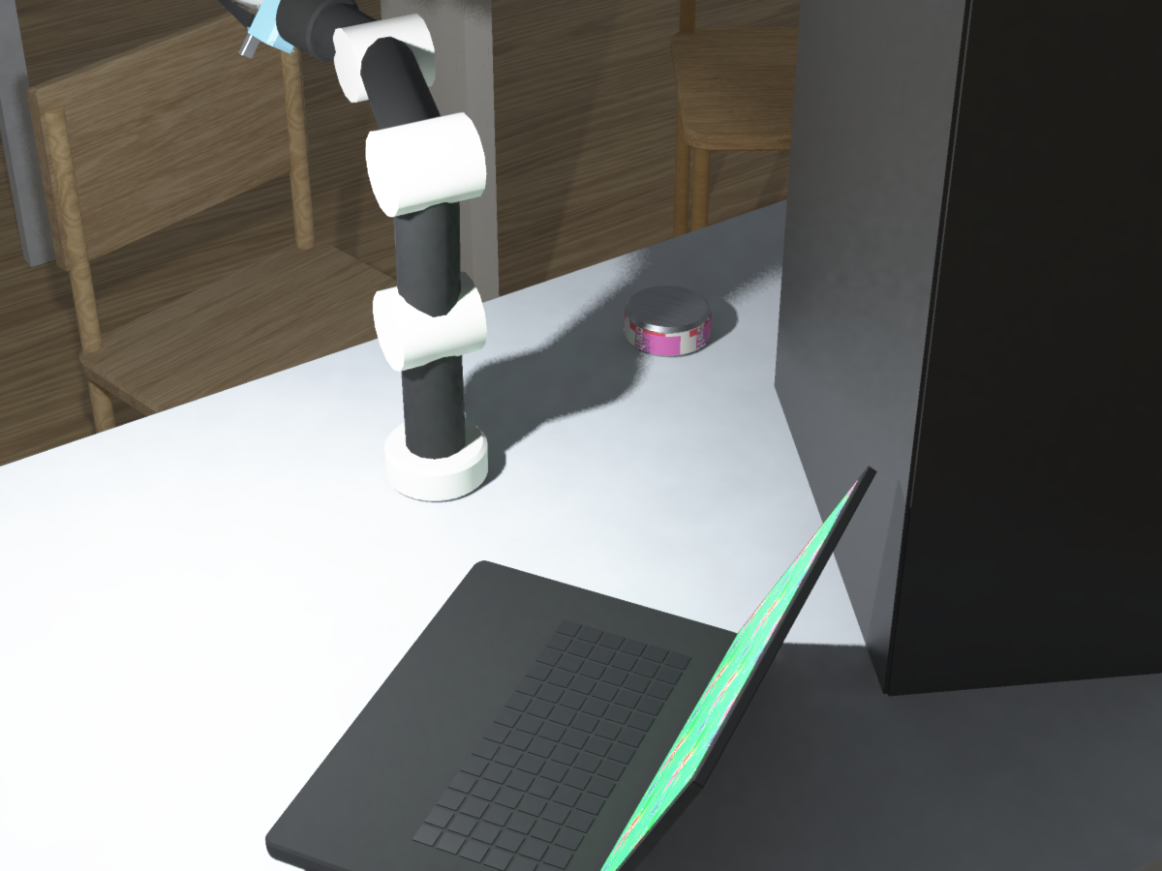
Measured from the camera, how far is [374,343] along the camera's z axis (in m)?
2.018

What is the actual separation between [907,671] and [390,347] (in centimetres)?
51.3

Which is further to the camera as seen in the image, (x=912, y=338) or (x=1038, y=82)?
(x=912, y=338)

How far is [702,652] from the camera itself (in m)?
1.630

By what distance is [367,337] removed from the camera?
2.814m

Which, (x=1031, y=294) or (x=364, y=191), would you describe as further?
(x=364, y=191)

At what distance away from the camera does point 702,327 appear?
199.1 cm

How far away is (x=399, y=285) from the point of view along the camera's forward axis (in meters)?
1.711

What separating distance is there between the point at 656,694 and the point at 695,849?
151 mm

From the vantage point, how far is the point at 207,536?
1.769 meters

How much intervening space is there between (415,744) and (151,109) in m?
1.403

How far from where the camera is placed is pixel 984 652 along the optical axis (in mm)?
1592

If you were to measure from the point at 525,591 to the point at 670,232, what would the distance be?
233.8 cm

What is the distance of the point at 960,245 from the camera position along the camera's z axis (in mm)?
1369

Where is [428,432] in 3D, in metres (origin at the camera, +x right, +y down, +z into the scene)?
(-0.133, -0.003, 1.785)

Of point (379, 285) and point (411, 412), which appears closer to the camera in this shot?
point (411, 412)

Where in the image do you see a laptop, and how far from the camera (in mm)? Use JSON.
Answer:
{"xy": [541, 728], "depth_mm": 1560}

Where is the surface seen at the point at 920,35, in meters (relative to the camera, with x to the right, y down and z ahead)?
(0.228, -0.269, 1.373)
